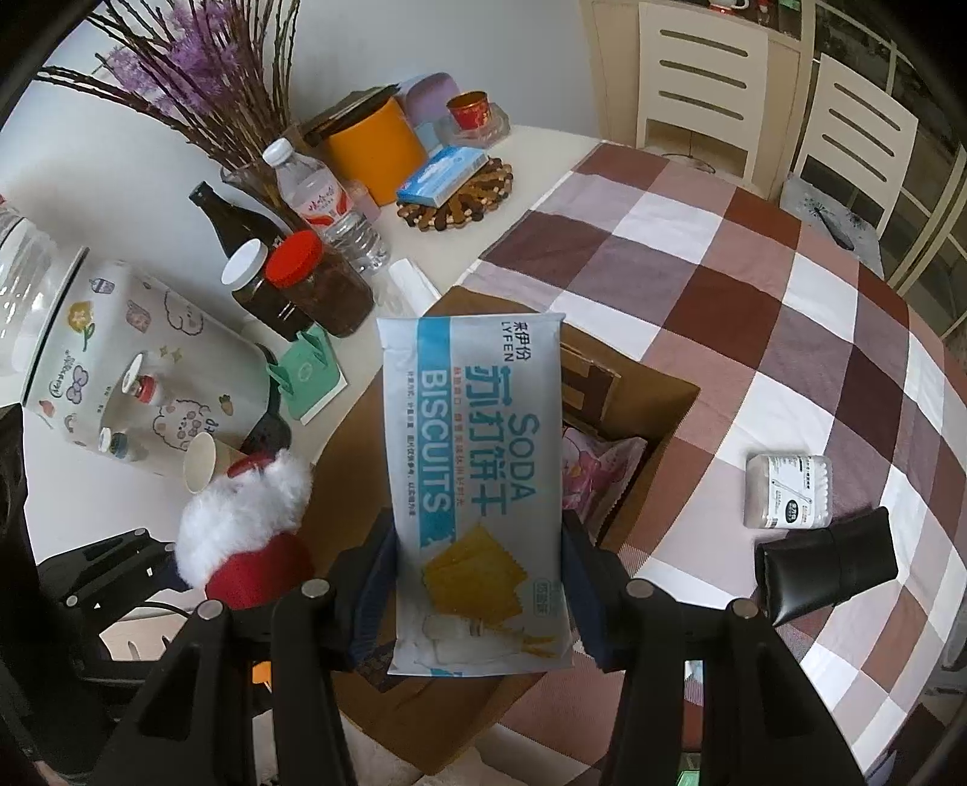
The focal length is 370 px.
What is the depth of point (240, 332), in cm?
50.6
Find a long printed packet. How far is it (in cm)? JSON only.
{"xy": [471, 389], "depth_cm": 10.5}
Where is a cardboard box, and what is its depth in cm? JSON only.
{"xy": [626, 407], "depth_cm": 19.8}
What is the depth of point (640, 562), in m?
0.271
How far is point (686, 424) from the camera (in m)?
0.296
